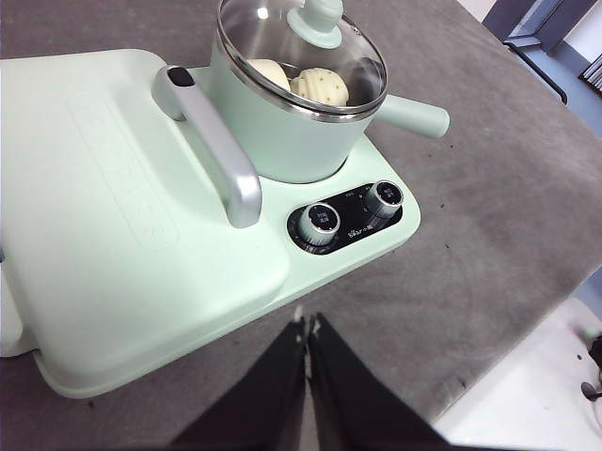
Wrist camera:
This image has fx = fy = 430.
Would the knob @ x=318, y=221 go between two walls 1 centimeter apart? (yes/no)
No.
